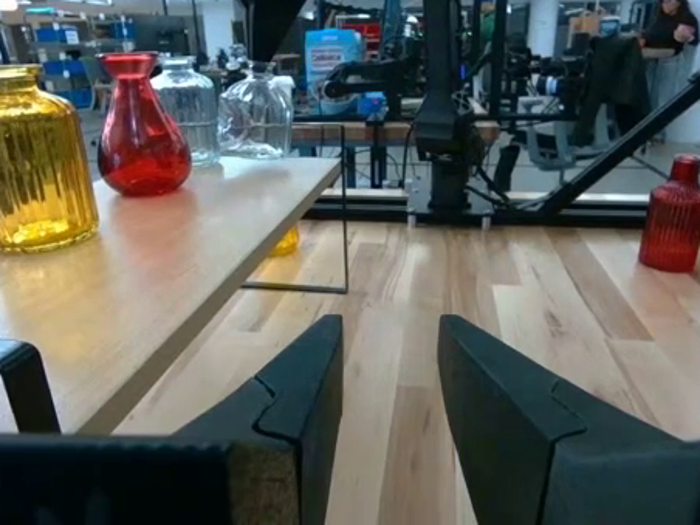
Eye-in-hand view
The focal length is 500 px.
<question>Is the amber ribbed vase at (16, 123) right of the gripper or left of it?
a: left
b: right</question>
<answer>a: left</answer>
<question>How far should the end effector advance along its axis to be level with the red vase at (143, 155)?
a: 59.2 cm
b: 130.2 cm
c: 285.9 cm
d: 27.0 cm</question>
<answer>d: 27.0 cm</answer>
<question>Which one, up or down in the camera frame, makes the tool point straight at the amber ribbed vase at (16, 123)?
a: up
b: down</question>
<answer>a: up</answer>
<question>Forward distance along the gripper's pointing direction, fingertips to the amber ribbed vase at (16, 123)?
a: 15.6 cm
b: 28.8 cm
c: 8.5 cm</question>
<answer>a: 15.6 cm</answer>
<question>If the gripper were to line up with the red vase at (143, 155), would it shift left or right?
a: left
b: right</question>
<answer>a: left</answer>
